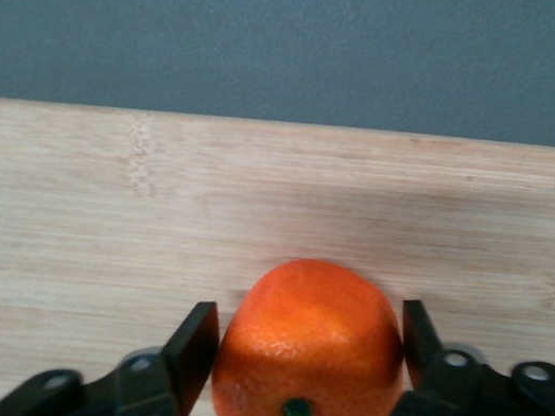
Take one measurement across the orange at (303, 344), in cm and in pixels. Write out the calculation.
Real span ≈ 6.2 cm
Edge pixels: (221, 344), (402, 344)
Span in the image = 402 − 221 = 181 px
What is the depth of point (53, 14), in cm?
17.2
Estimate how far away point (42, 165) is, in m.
0.170
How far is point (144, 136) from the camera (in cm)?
16.7
